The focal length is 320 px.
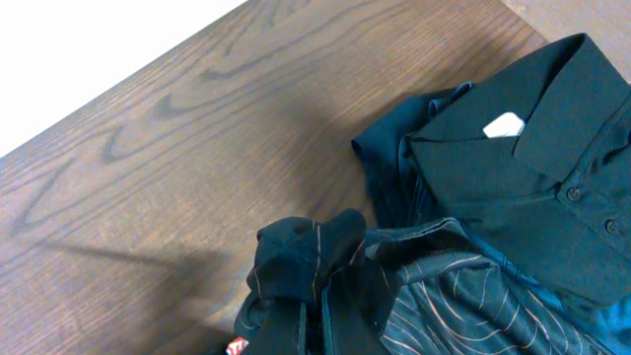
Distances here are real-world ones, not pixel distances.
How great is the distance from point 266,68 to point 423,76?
0.683 feet

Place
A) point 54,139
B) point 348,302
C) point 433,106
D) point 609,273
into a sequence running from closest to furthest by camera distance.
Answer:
1. point 348,302
2. point 609,273
3. point 433,106
4. point 54,139

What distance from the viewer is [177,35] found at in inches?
17.37

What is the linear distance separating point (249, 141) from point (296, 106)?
2.98 inches

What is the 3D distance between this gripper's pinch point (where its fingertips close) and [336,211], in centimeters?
28.3

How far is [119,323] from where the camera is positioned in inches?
14.30

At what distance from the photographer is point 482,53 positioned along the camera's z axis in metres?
0.416

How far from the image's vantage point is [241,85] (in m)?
0.432

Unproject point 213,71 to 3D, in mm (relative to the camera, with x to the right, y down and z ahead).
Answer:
(-137, -145, 441)

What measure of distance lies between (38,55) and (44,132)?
132 mm

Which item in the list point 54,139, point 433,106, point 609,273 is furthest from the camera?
point 54,139

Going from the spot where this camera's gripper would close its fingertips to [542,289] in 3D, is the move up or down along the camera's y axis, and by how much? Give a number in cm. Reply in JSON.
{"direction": "down", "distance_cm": 6.9}

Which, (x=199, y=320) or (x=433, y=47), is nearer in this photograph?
(x=199, y=320)

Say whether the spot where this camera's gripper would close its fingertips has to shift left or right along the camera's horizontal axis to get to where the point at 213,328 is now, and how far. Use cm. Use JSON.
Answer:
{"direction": "left", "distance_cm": 11.0}

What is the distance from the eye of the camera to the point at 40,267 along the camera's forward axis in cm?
38.8

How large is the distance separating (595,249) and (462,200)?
0.114 meters

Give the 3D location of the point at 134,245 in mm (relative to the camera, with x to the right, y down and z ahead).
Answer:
(-216, 84, 386)

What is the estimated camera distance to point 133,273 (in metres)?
0.377

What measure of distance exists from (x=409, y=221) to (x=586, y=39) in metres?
0.221

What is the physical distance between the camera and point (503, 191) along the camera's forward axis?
29.8 centimetres

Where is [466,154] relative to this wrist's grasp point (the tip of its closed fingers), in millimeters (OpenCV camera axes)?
(150, -56, 214)

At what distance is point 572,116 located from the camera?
28.0 cm

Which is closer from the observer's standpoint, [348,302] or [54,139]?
[348,302]

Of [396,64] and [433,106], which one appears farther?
[396,64]

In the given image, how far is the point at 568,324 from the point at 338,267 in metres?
0.314

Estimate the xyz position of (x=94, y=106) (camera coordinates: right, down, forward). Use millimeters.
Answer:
(-304, -98, 441)

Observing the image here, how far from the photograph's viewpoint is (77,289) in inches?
14.86
